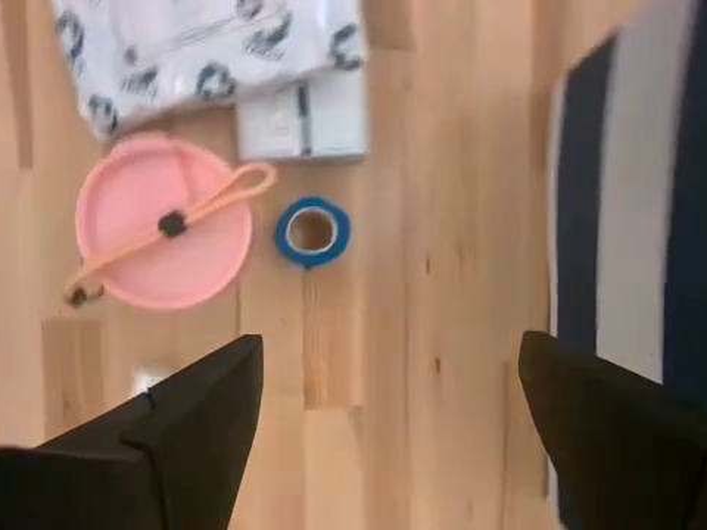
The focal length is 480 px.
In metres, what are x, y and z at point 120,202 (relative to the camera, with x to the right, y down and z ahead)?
(-0.118, -0.032, 0.239)

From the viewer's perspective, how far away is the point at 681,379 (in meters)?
0.225

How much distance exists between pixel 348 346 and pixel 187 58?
8.53 inches

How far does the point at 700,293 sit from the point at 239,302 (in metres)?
0.268

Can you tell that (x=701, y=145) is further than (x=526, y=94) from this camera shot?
No

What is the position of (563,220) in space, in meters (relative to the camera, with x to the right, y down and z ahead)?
(0.151, -0.032, 0.346)

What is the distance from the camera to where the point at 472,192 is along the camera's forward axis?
1.190 ft

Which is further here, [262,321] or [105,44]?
[262,321]

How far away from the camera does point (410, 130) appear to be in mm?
353

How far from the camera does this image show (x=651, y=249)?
24.7 centimetres

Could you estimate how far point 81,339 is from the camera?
1.062 ft

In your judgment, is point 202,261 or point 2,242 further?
point 2,242

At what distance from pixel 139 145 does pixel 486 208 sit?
0.245 metres

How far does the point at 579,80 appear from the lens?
32.5cm

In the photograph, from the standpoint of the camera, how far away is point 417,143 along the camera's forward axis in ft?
1.163

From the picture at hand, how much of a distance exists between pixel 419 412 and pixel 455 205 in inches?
6.32

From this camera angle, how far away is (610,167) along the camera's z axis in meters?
0.287
